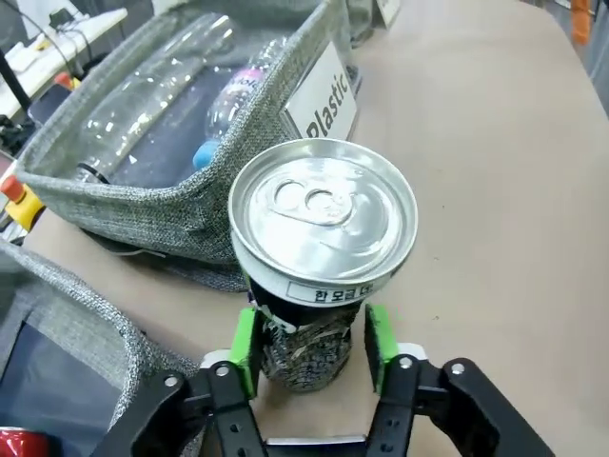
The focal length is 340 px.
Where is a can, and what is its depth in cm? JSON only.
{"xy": [324, 216], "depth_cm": 10.9}
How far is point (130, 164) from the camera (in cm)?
30.1
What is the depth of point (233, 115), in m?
0.258
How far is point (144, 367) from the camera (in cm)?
12.0
